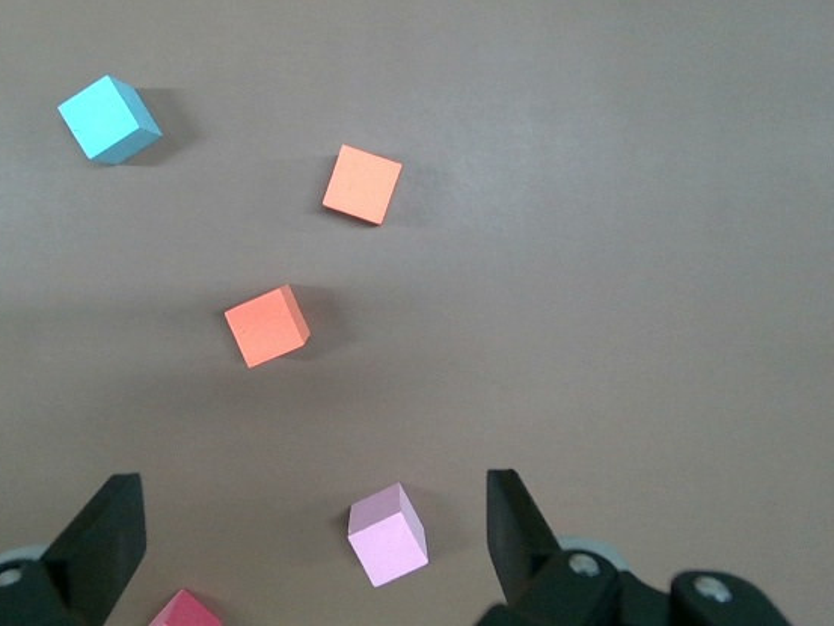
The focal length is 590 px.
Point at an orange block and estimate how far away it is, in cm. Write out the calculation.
Location: (362, 181)
Edge pixels: (352, 214), (372, 154)
Span in pixels = sqrt((372 - 352)**2 + (214 - 154)**2) = 63 px
Physical span ~ 5.9 cm
Depth = focal length * physical span / span in pixels = 590 * 5.9 / 63 = 55.3 cm
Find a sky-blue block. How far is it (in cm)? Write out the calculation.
Location: (112, 124)
Edge pixels: (88, 86), (131, 155)
Span in pixels = sqrt((131 - 88)**2 + (155 - 86)**2) = 81 px
Physical span ~ 7.6 cm
Depth = focal length * physical span / span in pixels = 590 * 7.6 / 81 = 55.4 cm
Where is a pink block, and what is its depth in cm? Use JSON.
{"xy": [386, 534], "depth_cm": 56.7}
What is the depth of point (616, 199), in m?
0.597
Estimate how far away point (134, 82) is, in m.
0.608
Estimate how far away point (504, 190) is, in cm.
60.1
